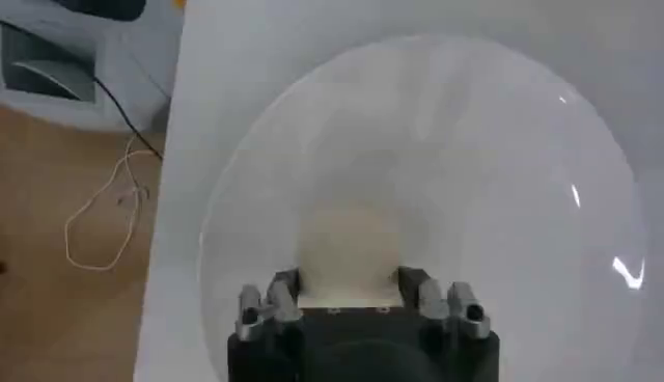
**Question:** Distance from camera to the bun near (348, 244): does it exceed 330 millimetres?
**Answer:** Nope

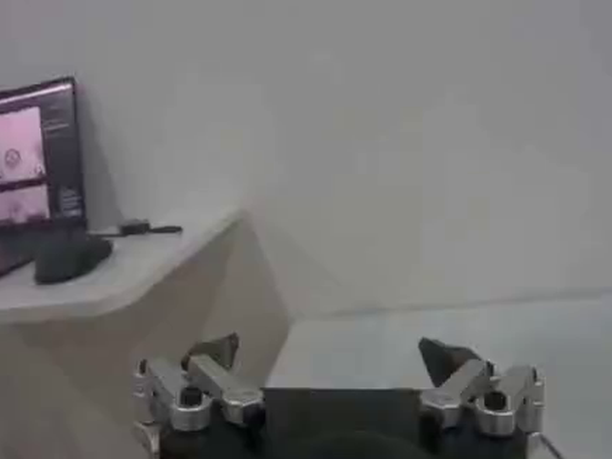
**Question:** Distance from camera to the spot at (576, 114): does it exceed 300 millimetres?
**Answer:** Yep

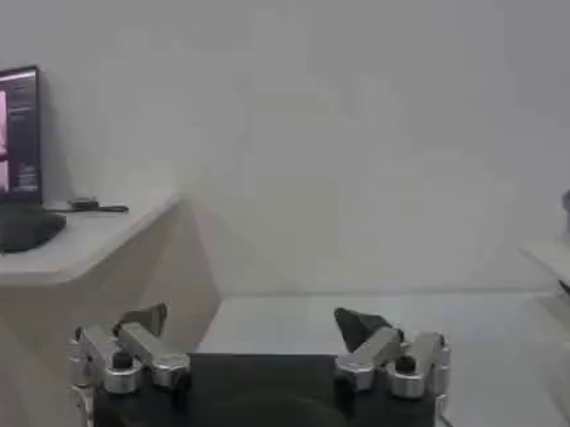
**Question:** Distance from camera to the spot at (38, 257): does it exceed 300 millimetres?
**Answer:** Yep

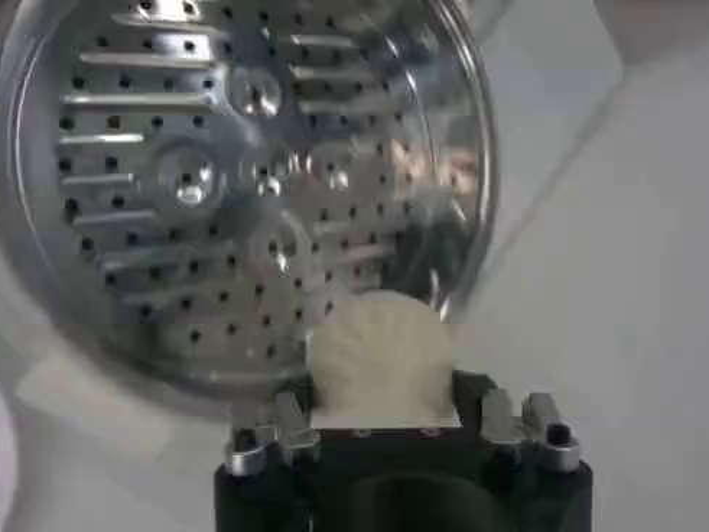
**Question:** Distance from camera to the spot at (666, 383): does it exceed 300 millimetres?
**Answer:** Yep

